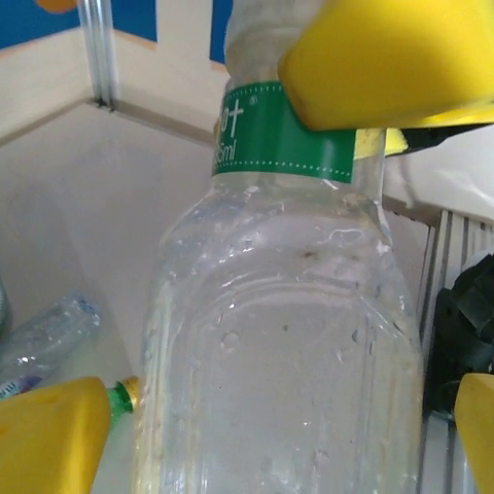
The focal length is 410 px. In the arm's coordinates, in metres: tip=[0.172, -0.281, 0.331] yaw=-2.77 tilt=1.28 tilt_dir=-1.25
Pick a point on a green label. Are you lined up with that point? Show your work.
Green label: pixel (261, 138)
Spot straight below the gripper: (282, 397)
Gap right in the picture ≈ -0.012 m
Gap up in the picture ≈ 0.027 m
Picture right, in the arm's axes = (cos(yaw), sin(yaw)) = (cos(-2.77), sin(-2.77)) = (-0.932, -0.363)
Picture up, in the arm's axes = (-sin(yaw), cos(yaw)) = (0.363, -0.932)
Move = gap right · picture right + gap up · picture up = -0.012 · (-0.932, -0.363) + 0.027 · (0.363, -0.932) = (0.021, -0.021) m
Goal = tip + move = (0.172, -0.281) + (0.021, -0.021) = (0.193, -0.302) m
Distance to move = √(0.021² + (-0.021)²) = 0.030 m
Lined up (within 0.02 m)? 0.030 ≥ 0.02, so no
